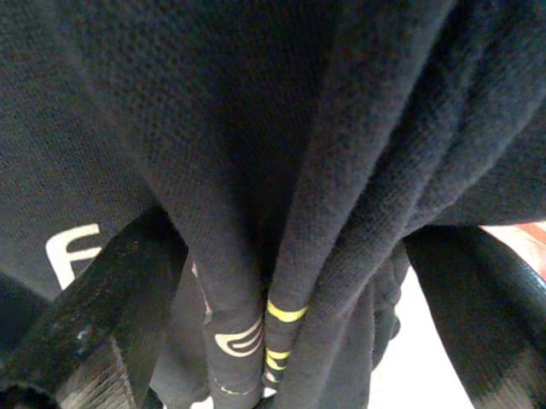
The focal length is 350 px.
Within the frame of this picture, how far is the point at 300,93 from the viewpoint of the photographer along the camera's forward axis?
63mm

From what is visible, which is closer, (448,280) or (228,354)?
(448,280)

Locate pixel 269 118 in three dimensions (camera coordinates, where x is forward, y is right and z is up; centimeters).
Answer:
(6.6, -0.2, 1.7)

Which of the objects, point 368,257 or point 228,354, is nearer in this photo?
point 368,257

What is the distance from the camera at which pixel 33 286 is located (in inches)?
4.38

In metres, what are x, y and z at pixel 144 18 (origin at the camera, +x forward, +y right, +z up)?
(0.049, -0.019, 0.027)

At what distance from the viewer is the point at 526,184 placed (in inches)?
2.84

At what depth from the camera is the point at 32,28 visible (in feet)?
0.204

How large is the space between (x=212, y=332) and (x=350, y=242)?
5.4cm

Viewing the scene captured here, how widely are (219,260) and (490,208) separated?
0.058m

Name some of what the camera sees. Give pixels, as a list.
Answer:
- black garment [281,170]

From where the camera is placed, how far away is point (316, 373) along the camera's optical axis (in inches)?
4.09

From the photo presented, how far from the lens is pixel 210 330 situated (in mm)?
94

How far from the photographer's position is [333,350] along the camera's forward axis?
3.68 inches

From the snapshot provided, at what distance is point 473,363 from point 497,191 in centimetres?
3.6

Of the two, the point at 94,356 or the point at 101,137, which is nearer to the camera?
the point at 94,356

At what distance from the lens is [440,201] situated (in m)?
0.060
